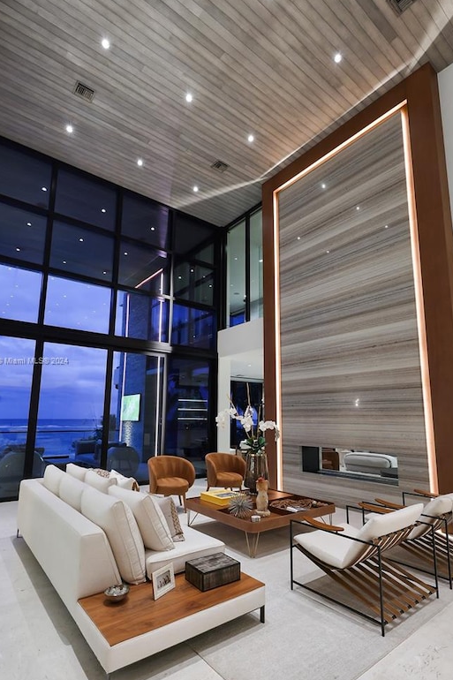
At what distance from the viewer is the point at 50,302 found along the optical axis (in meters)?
6.43

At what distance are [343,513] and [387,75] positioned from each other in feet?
18.5

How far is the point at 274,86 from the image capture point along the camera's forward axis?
5.14 metres

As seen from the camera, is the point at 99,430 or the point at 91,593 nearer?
the point at 91,593

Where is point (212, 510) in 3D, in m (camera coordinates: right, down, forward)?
(-0.14, 1.74, 3.85)

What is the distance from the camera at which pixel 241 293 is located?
826 cm

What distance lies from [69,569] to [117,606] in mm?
408

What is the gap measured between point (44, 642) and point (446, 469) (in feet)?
12.9

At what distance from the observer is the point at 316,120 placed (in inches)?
228

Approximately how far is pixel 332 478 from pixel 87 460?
3.98m

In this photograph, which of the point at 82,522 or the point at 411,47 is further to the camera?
the point at 411,47

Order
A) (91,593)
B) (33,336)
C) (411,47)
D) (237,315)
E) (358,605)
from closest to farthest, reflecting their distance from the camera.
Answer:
(91,593) < (358,605) < (411,47) < (33,336) < (237,315)

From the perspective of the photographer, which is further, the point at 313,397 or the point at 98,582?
the point at 313,397

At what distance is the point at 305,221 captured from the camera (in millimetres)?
6379

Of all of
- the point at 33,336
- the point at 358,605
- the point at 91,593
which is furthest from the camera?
the point at 33,336

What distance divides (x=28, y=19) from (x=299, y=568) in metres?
6.13

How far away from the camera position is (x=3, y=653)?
6.69 ft

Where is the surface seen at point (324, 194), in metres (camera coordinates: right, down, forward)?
(1.53, -2.23, 6.08)

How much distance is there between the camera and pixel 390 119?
524cm

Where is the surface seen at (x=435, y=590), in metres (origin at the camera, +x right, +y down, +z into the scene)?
(1.52, 1.81, 2.66)

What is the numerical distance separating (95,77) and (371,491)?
627cm

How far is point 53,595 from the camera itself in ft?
8.83

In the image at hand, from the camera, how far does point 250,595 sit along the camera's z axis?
7.26 feet
